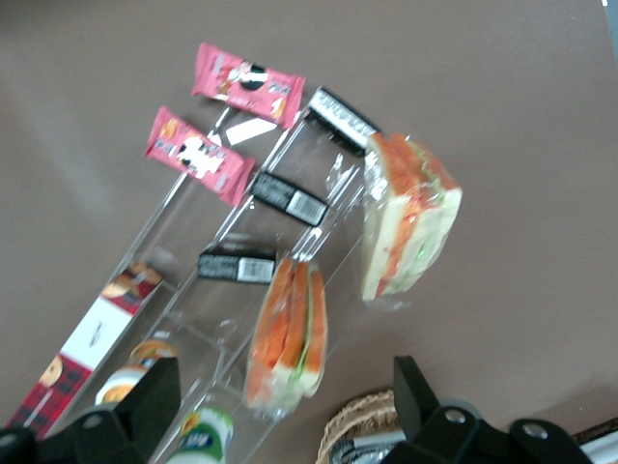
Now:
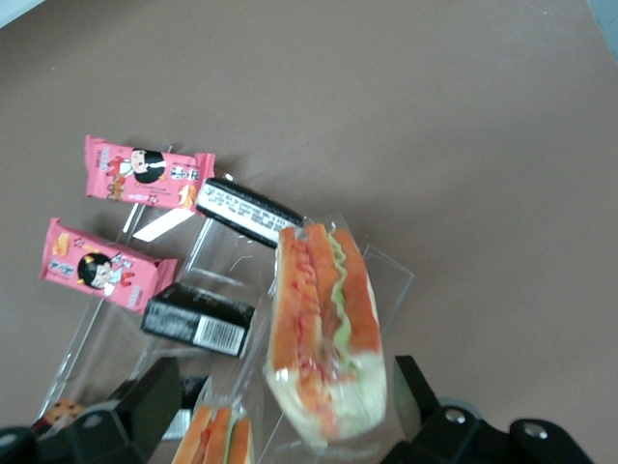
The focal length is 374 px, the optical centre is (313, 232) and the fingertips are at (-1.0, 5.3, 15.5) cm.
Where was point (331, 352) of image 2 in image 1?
[430, 190]
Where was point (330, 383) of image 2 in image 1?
[427, 208]
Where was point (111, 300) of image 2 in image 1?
[201, 181]
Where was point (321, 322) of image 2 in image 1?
[417, 178]
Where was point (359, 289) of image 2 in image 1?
[438, 168]
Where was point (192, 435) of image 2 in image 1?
[280, 276]
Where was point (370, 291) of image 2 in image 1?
[444, 171]
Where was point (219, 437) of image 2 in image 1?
[302, 277]
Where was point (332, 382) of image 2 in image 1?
[425, 209]
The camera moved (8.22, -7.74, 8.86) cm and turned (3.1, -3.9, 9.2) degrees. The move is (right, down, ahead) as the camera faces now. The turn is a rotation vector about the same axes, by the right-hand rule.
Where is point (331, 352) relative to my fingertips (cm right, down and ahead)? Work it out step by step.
Same point in image 1: (430, 190)
Lens distortion: small
Corrected for the turn = (430, 190) rotated by (-3.1, 3.9, -9.2) degrees = (451, 189)
Parallax in y = 189 - 352 = -163 px
Pixels from centre = 189 - 232 = -43 px
Depth = (focal length · move down - pixels from centre · move ahead) / parallax = (374 · (-7.74) - (-43) · 8.86) / (-163) = (-2894.76 - (-380.98)) / (-163) = -2513.78 / (-163) = 15.4 cm
Right of the camera = (x - centre x) · depth / focal length = (331 - 313) · 15.4 / 374 = 0.7 cm
Down from the camera = (y - centre y) · depth / focal length = (352 - 232) · 15.4 / 374 = 4.9 cm
From the fingertips = (right, down, depth) - fingertips = (0.7, 4.9, 15.4) - (-1.0, 5.3, 15.5) = (1.7, -0.4, -0.1) cm
Is that point where the fingertips would close? yes
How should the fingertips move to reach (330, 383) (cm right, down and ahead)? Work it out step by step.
Same point in image 1: (427, 208)
Lens distortion: small
Corrected for the turn = (427, 208) rotated by (-3.1, 3.9, -9.2) degrees = (451, 208)
Parallax in y = 208 - 383 = -175 px
Pixels from centre = 208 - 232 = -24 px
Depth = (focal length · move down - pixels from centre · move ahead) / parallax = (374 · (-7.74) - (-24) · 8.86) / (-175) = (-2894.76 - (-212.64)) / (-175) = -2682.12 / (-175) = 15.3 cm
Right of the camera = (x - centre x) · depth / focal length = (330 - 313) · 15.3 / 374 = 0.7 cm
Down from the camera = (y - centre y) · depth / focal length = (383 - 232) · 15.3 / 374 = 6.2 cm
From the fingertips = (right, down, depth) - fingertips = (0.7, 6.2, 15.3) - (-1.0, 5.3, 15.5) = (1.7, 0.9, -0.2) cm
Is that point where the fingertips would close? yes
